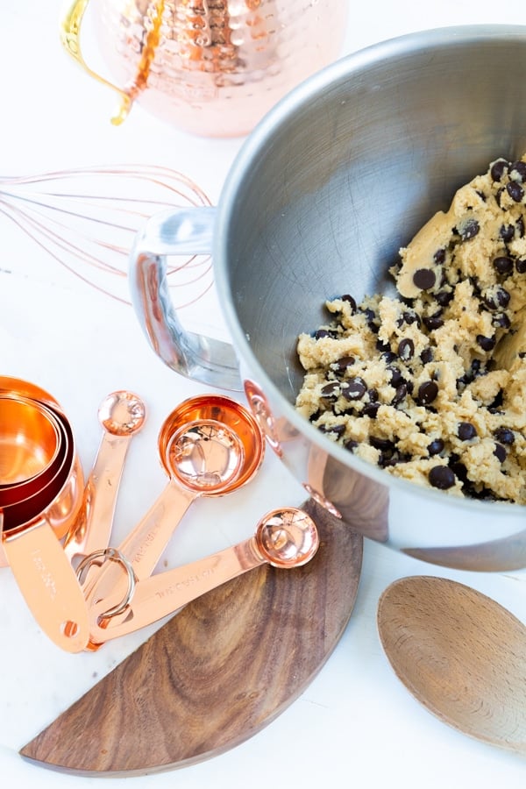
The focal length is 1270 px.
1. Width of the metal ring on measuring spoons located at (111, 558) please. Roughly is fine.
roughly 30 millimetres
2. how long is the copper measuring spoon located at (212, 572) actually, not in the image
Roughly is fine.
roughly 118 millimetres
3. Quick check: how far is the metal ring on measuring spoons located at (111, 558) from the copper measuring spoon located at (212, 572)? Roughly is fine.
roughly 48 millimetres
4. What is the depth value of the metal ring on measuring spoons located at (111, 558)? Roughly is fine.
roughly 597 millimetres
